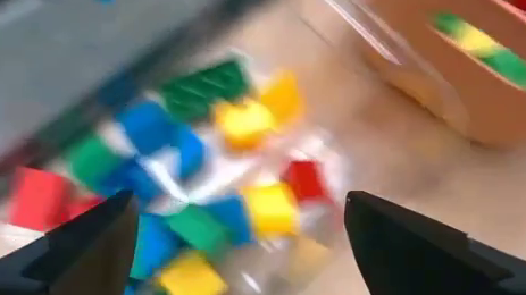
### Find the true width of the chunky yellow block at (270,203). Measure in cm.
My estimate is 3.0 cm.

### Planning a pinch grasp on the small red block at (41,195): how wide is it, in cm?
My estimate is 3.4 cm.

### Estimate the distance that separates the chunky yellow block at (270,203) and the small red block at (41,195). Measure in cm.
Around 14.5 cm, point to point.

### What's the depth to the chunky yellow block at (270,203), in cm?
Approximately 22.9 cm.

